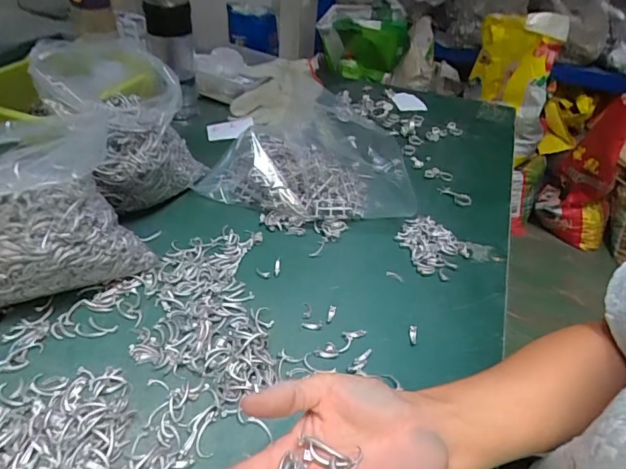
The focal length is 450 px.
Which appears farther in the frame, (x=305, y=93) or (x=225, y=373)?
(x=305, y=93)

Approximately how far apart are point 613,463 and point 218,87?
768 millimetres

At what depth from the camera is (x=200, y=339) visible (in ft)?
1.358

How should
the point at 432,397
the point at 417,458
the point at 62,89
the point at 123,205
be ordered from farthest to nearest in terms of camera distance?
1. the point at 123,205
2. the point at 62,89
3. the point at 432,397
4. the point at 417,458

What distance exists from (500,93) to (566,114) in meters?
0.295

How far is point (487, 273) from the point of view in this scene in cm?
51.6

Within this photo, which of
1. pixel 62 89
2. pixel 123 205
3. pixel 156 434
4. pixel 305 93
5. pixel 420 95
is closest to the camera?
pixel 156 434

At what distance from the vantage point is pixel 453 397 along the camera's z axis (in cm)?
29.6

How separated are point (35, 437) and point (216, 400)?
13.3 centimetres

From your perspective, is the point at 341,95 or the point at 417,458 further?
the point at 341,95

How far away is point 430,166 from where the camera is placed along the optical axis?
2.222ft

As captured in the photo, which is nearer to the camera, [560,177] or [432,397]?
[432,397]

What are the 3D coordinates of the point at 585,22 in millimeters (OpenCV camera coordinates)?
(960, -749, 1592)

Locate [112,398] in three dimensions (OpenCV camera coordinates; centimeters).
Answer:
(-16.2, 13.3, 36.6)

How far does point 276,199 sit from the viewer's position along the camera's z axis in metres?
0.561

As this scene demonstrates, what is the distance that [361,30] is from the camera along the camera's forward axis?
1.582 metres

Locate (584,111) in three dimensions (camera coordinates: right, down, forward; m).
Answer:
(1.055, -0.478, 1.754)

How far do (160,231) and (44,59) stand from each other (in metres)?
0.207

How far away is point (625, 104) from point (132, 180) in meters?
1.574

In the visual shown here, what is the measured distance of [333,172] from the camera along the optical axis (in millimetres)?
594

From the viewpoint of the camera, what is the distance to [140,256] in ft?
1.528

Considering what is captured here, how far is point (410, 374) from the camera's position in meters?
0.408

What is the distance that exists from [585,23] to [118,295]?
1819 mm
